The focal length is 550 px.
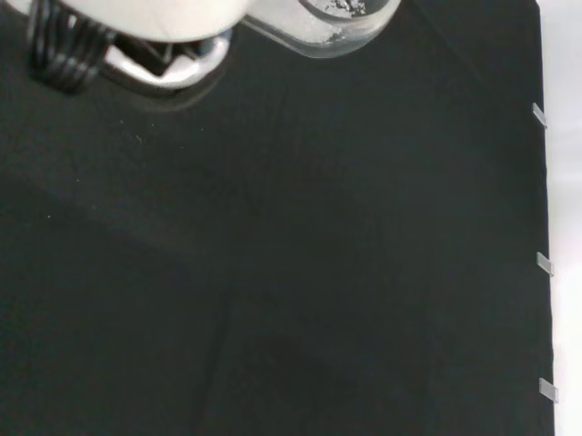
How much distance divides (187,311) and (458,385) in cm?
31.7

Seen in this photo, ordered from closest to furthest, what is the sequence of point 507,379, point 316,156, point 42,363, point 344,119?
point 42,363 < point 316,156 < point 344,119 < point 507,379

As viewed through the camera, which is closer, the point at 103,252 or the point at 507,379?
the point at 103,252

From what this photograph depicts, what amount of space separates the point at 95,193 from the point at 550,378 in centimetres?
60.6

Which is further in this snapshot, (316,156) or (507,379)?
(507,379)

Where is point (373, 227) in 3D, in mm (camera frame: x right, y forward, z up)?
(72, 499, -8)

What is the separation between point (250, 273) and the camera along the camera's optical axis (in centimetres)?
38.4

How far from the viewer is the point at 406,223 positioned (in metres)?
0.54

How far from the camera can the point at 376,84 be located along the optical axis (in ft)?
1.82

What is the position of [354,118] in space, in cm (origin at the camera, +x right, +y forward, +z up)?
(5.6, 51.5, 9.3)

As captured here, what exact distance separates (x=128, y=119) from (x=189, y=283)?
0.11m

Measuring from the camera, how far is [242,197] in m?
0.40

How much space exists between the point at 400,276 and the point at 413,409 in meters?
0.12

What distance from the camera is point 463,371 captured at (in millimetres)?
551

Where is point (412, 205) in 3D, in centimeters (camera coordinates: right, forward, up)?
(11.8, 55.3, 1.3)

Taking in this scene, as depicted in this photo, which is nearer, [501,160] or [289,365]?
[289,365]

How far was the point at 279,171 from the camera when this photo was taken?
0.43m

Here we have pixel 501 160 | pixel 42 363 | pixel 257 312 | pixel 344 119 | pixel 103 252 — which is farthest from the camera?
pixel 501 160

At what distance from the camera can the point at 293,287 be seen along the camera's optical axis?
0.41 m

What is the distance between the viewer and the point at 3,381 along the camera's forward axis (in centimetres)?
26.2

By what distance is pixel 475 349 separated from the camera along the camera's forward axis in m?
0.58

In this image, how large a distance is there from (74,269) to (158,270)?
0.168ft

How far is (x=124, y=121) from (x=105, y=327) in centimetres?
12.4
